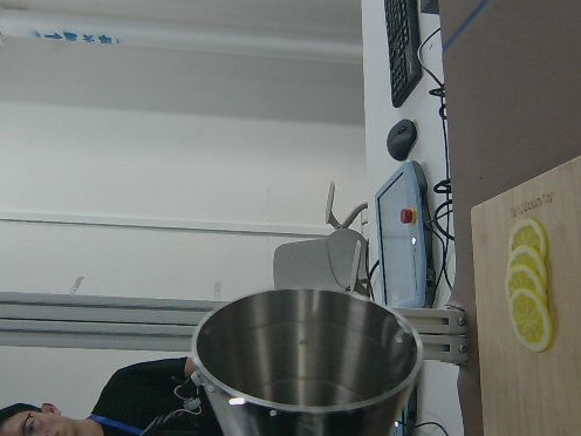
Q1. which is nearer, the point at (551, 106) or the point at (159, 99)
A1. the point at (551, 106)

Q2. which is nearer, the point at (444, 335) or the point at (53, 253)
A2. the point at (444, 335)

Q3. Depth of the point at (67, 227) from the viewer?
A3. 256 cm

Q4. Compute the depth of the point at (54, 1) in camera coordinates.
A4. 246 cm

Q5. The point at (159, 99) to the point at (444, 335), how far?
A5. 237 cm

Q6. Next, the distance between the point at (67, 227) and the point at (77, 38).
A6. 88 cm

